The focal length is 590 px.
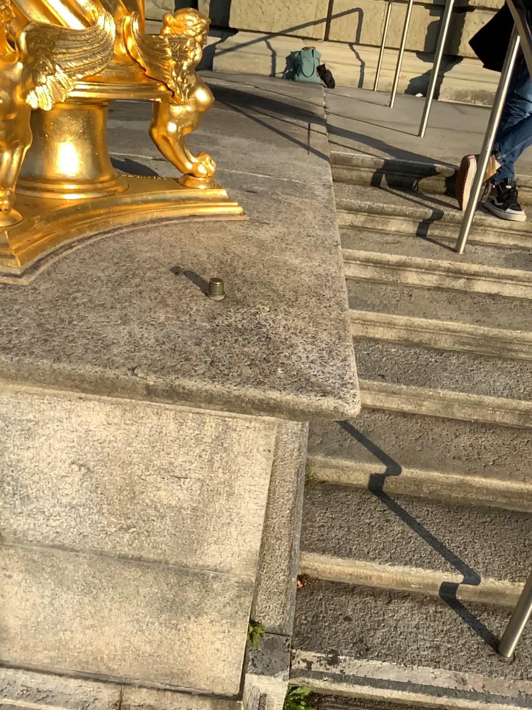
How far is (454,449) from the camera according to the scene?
2.09 m

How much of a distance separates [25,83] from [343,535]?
1.48m

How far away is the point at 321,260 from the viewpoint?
55.9 inches

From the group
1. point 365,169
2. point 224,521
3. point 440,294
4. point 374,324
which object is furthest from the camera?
point 365,169

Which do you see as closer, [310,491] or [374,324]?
[310,491]

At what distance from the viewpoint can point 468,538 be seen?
1.89 metres

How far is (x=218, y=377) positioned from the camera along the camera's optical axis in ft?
3.01

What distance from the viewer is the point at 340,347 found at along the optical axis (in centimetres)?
104

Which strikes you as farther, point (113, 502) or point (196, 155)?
point (196, 155)

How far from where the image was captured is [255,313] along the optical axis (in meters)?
1.12

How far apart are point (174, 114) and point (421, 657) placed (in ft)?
5.21

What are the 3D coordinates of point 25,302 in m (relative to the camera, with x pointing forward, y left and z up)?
(1.06, 0.43, 0.08)

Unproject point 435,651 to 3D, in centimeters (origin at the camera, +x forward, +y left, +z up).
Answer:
(166, -48, -86)

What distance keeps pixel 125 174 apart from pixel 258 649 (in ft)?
4.26

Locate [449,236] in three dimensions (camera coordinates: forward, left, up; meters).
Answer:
(2.81, -0.88, 0.53)

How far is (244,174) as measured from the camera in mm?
2109

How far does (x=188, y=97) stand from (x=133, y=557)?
111 cm

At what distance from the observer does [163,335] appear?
3.28 feet

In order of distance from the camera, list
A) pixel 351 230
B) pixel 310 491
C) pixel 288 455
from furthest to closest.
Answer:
pixel 351 230, pixel 310 491, pixel 288 455

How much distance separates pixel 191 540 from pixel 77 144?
929 millimetres

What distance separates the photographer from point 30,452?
1.15m

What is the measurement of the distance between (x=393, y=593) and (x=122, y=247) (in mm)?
1323

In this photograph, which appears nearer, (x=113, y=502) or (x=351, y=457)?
(x=113, y=502)
